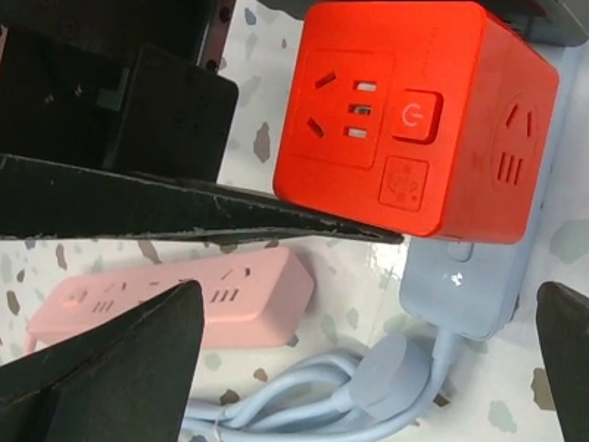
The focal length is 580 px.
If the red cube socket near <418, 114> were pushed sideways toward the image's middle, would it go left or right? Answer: left
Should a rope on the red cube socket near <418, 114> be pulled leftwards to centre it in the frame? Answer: yes
